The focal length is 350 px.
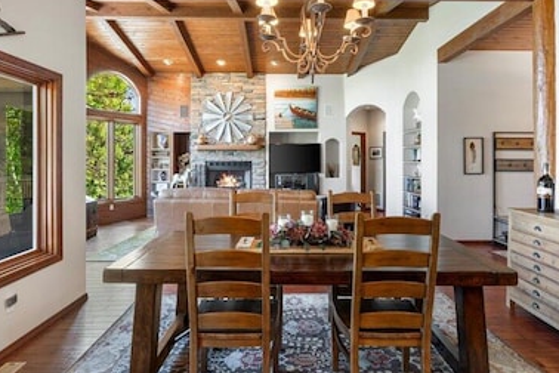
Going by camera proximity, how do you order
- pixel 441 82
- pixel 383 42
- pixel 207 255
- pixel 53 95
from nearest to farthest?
pixel 207 255
pixel 53 95
pixel 441 82
pixel 383 42

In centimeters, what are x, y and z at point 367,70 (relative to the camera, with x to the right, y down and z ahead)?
(200, -264, 778)

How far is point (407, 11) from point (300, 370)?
18.3 feet

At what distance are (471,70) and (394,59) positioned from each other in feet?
6.47

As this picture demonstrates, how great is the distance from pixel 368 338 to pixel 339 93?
746 cm

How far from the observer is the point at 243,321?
1767 mm

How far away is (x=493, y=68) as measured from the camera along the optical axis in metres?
5.27

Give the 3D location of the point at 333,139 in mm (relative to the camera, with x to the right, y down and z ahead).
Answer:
(1342, -1169, 8584)

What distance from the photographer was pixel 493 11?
13.1 ft

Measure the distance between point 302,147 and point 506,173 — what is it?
169 inches

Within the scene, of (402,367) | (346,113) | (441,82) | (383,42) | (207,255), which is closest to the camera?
(207,255)

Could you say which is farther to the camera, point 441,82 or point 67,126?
point 441,82

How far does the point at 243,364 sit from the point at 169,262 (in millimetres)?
910

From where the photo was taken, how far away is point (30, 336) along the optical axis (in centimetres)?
270

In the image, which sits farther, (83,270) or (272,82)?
(272,82)

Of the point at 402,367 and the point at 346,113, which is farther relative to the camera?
the point at 346,113

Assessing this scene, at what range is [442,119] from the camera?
536 cm

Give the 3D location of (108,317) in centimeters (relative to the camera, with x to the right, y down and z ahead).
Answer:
(-145, 110, 311)

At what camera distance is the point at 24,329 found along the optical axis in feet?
8.76

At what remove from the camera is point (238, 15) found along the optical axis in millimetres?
5540

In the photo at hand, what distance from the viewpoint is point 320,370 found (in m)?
2.28

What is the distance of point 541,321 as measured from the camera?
2.95m

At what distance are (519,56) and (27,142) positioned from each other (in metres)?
6.40
